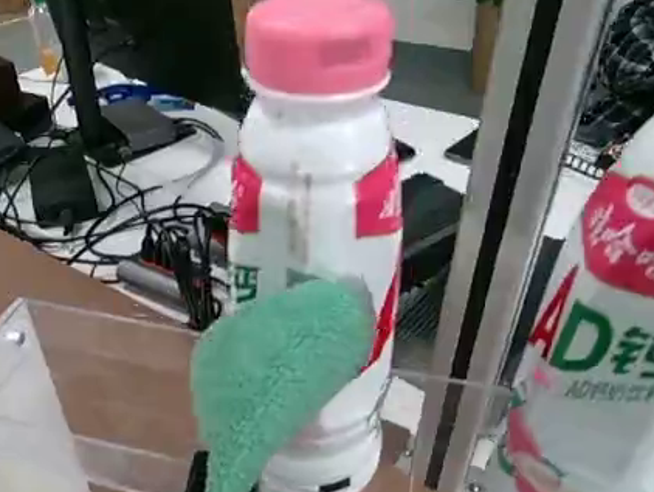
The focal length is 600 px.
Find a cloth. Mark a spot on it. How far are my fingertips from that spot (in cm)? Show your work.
Where the fingertips would meet: pixel (231, 480), depth: about 15.6 cm
Cloth: pixel (270, 362), depth: about 14.6 cm
Ahead = object depth - fingertip depth = 14.6 - 15.6 = -1.0 cm
Right of the fingertips: about 1.0 cm
Down from the fingertips: about -3.2 cm
Total distance = sqrt(ahead^2 + right^2 + down^2) = sqrt((-1.0)^2 + 1.0^2 + (-3.2)^2) = 3.5 cm
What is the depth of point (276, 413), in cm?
14.1
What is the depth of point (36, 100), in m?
1.00
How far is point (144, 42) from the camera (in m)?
0.88
